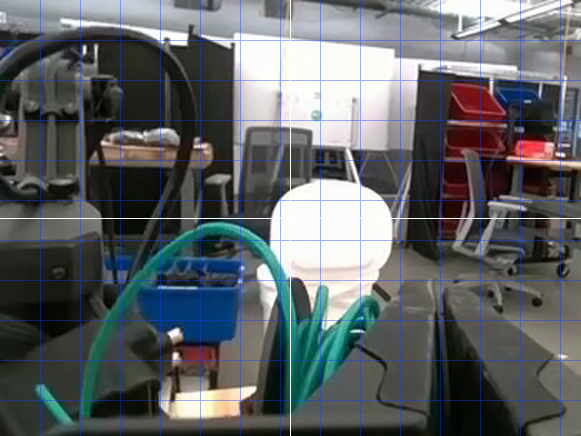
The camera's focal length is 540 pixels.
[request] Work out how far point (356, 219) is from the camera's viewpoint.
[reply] About 1.8 m from the camera.
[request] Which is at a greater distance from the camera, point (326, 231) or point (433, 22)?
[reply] Point (433, 22) is farther.
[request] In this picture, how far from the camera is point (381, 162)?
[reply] I'd say 5.2 m.
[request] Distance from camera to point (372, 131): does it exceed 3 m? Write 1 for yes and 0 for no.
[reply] 1
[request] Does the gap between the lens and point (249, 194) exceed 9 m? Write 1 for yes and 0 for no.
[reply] 0
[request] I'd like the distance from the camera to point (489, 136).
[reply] It's 4.4 m away.
